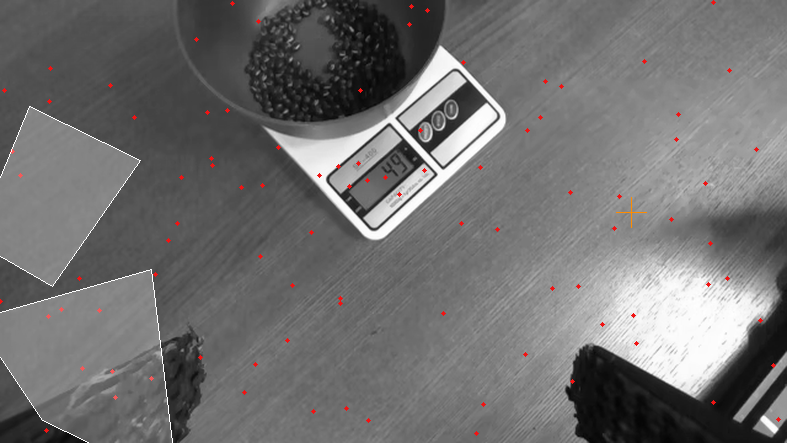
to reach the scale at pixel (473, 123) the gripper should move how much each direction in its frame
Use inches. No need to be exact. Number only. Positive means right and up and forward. [+3, +0, +10]
